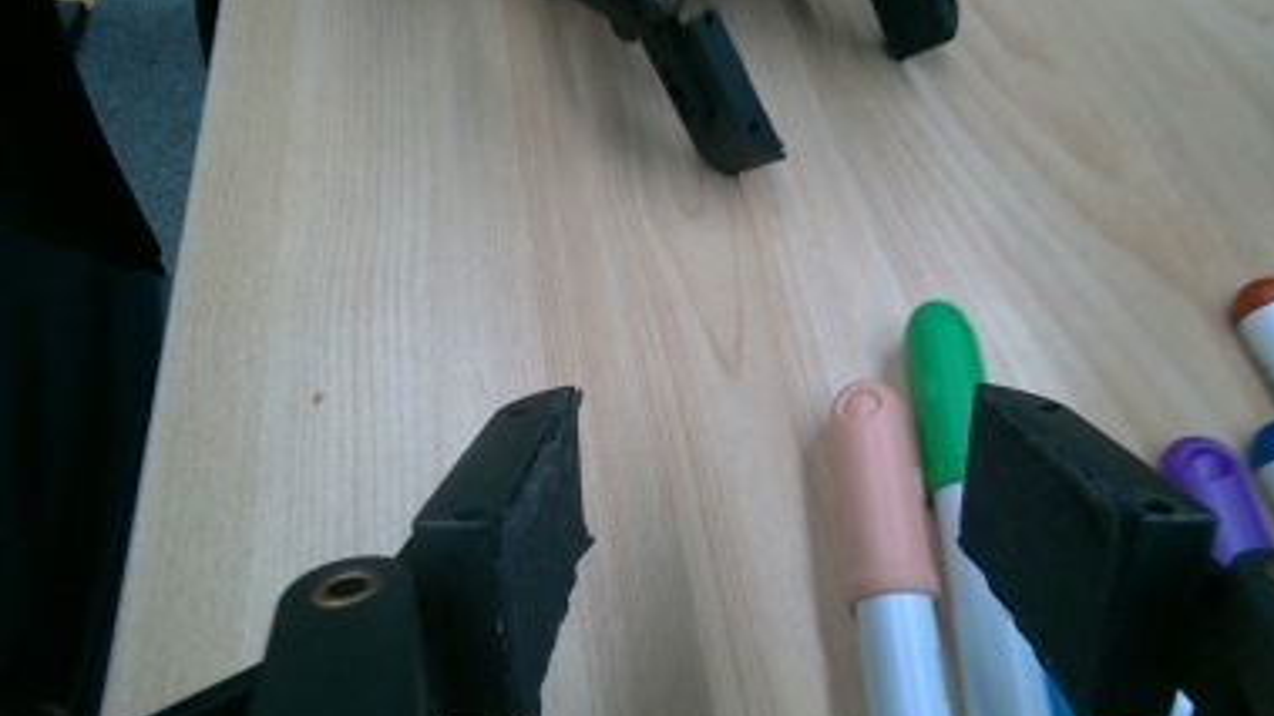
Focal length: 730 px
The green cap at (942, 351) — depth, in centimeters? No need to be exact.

roughly 16 cm

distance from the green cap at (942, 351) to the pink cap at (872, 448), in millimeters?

roughly 31 mm

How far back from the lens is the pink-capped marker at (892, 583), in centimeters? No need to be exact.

roughly 14 cm

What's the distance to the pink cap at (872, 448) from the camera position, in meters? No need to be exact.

roughly 0.15 m

